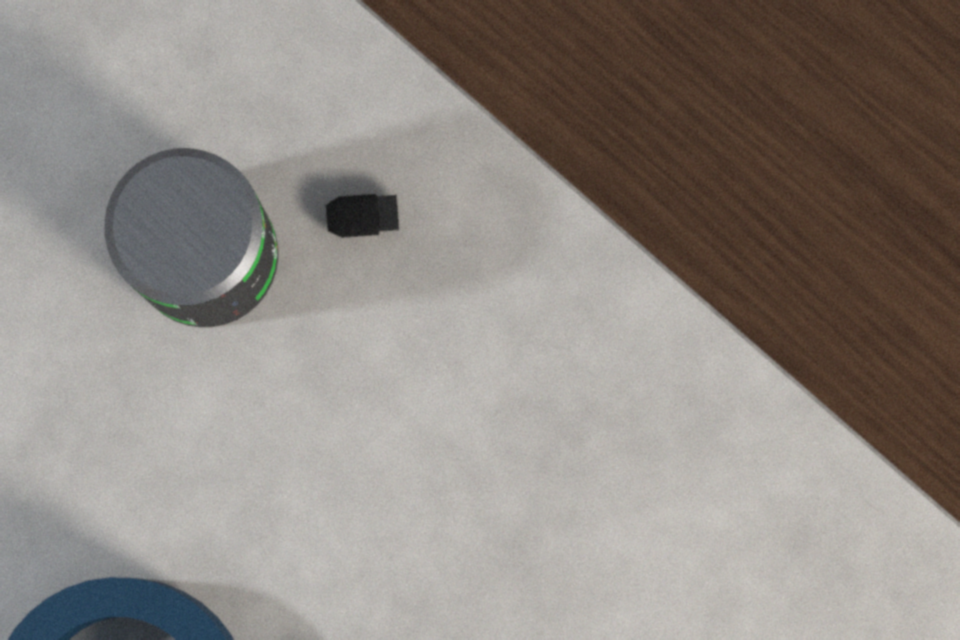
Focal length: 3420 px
Question: what is distance of the plug at pixel [362, 215] to the camera
[m] Format: JSON
Answer: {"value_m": 1.5}

Question: How far is the can at pixel [191, 237] from me, looking through this camera? [m] Format: JSON
Answer: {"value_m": 1.4}

Question: depth of point [883, 414]
[m] Format: JSON
Answer: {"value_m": 2.3}

Question: What's the camera depth reading for point [515, 600]? [m] Format: JSON
Answer: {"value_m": 1.5}

Question: For this image, determine the depth of point [163, 404]. [m] Format: JSON
Answer: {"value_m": 1.5}

Question: depth of point [844, 231]
[m] Format: JSON
Answer: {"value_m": 2.3}

Question: Guess how far point [158, 256] is from the lens. [m] Format: JSON
Answer: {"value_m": 1.4}

Question: Could you estimate how far point [181, 272] is from the camera? [m] Format: JSON
Answer: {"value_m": 1.4}

